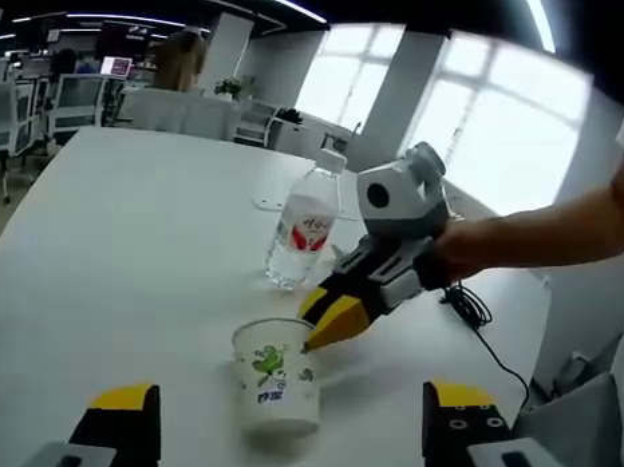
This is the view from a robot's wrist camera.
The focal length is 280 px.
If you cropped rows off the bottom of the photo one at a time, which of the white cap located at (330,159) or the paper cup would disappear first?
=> The paper cup
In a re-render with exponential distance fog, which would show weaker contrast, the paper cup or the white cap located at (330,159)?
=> The white cap
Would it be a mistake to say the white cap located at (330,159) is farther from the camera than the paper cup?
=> No
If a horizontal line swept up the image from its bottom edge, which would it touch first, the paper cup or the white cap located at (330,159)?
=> The paper cup
